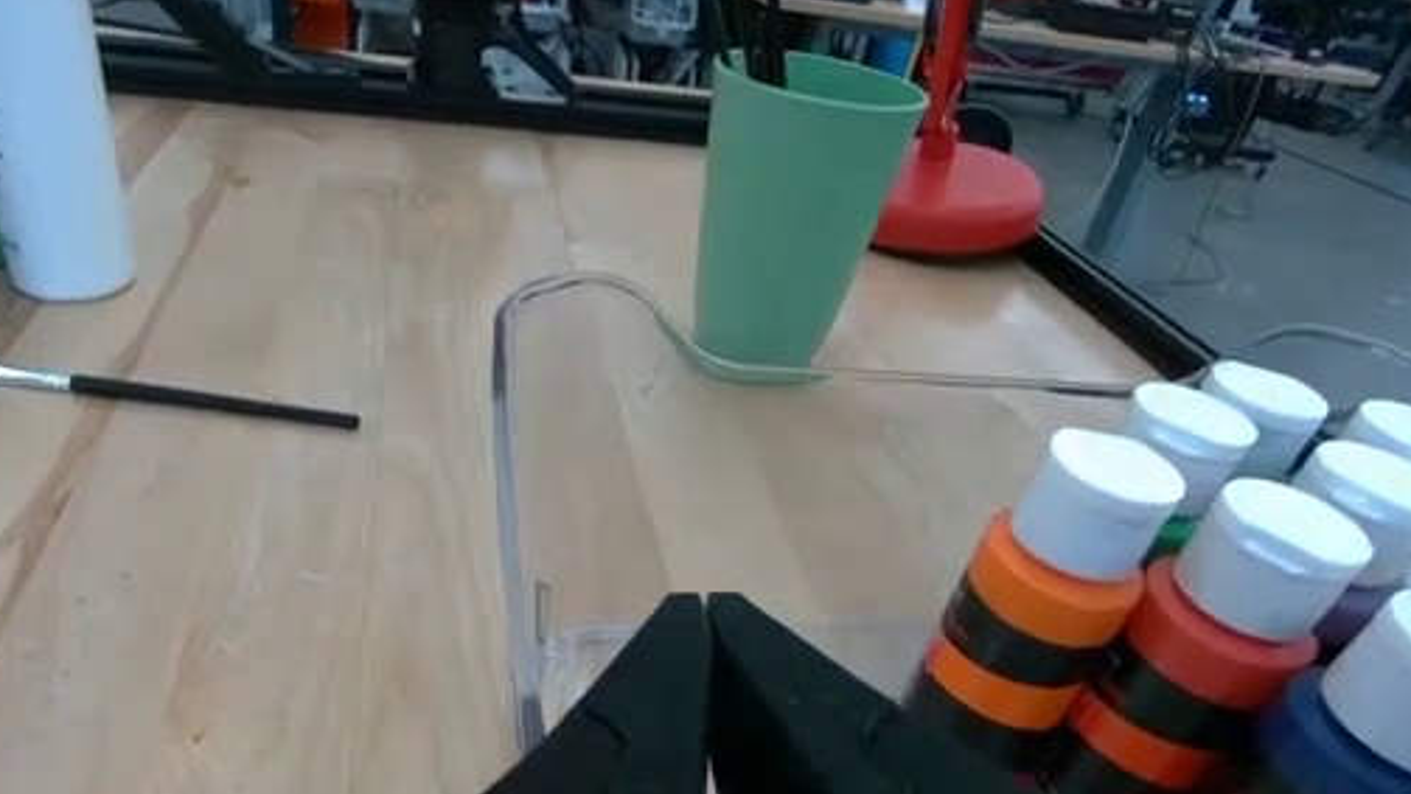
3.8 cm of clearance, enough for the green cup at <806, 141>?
No
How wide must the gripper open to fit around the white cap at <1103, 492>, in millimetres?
25 mm
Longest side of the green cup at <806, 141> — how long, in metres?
0.130 m
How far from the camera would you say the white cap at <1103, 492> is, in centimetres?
17.9 cm
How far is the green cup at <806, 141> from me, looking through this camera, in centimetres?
34.1 cm
